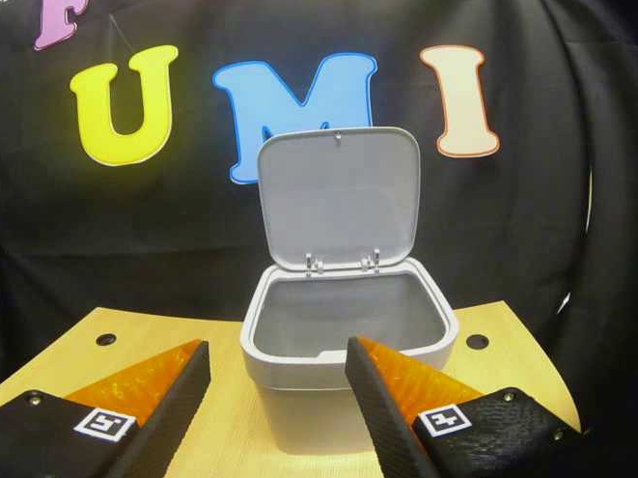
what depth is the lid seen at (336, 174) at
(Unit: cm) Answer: Around 34.0 cm.
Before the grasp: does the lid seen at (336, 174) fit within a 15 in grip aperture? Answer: Yes.
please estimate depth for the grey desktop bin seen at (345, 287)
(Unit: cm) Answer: Around 37.8 cm.
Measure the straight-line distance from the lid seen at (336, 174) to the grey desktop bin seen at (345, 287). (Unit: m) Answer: Around 0.164 m.
